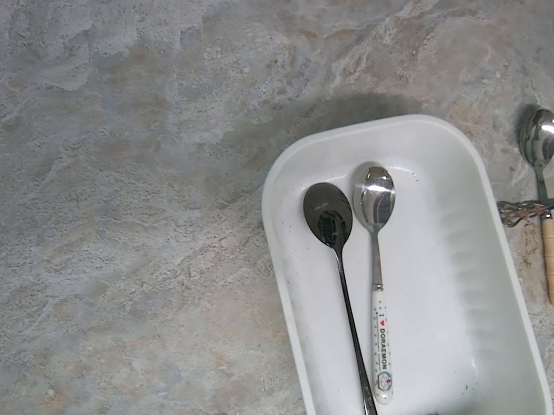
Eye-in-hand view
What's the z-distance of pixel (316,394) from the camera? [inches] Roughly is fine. Maybe 11 in.
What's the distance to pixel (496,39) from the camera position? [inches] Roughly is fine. About 13 in.
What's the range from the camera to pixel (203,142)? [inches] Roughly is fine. Maybe 12 in.
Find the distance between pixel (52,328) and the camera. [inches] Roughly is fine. I'd estimate 11 in.
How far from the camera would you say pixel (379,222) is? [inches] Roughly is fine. That's 11 in.
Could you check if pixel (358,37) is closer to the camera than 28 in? yes
